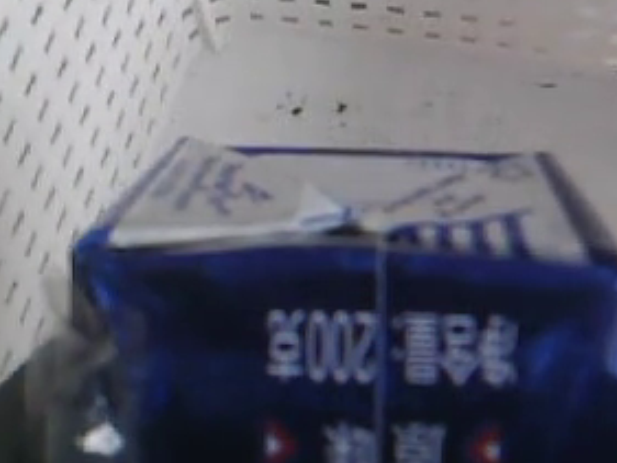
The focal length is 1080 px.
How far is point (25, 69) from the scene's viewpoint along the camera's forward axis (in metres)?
0.19

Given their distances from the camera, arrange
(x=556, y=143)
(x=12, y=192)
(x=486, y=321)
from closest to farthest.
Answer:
1. (x=486, y=321)
2. (x=12, y=192)
3. (x=556, y=143)

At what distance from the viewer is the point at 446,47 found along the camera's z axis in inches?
10.10

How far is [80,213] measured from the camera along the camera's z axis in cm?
22.4

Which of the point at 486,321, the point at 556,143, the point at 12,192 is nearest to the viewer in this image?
the point at 486,321

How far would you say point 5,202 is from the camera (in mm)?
191

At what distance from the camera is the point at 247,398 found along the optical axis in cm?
8.2

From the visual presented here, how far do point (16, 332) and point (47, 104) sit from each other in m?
0.04

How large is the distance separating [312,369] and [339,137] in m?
0.17

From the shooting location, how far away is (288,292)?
0.267 ft

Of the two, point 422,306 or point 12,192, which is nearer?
point 422,306

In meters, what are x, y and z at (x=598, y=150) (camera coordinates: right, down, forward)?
(0.065, -0.018, 0.243)

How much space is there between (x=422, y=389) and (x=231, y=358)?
14 mm

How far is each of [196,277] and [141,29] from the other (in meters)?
0.16

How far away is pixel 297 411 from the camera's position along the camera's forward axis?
82 millimetres

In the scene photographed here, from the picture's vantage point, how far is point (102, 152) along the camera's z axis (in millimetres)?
227

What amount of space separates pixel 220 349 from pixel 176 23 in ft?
0.59

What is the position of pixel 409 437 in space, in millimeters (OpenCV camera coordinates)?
(7, 15, 81)

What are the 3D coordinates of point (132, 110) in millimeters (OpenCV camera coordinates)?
(-39, -27, 238)

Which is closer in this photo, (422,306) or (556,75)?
(422,306)

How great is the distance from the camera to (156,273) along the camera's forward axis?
8.2 cm

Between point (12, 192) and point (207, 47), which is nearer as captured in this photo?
point (12, 192)
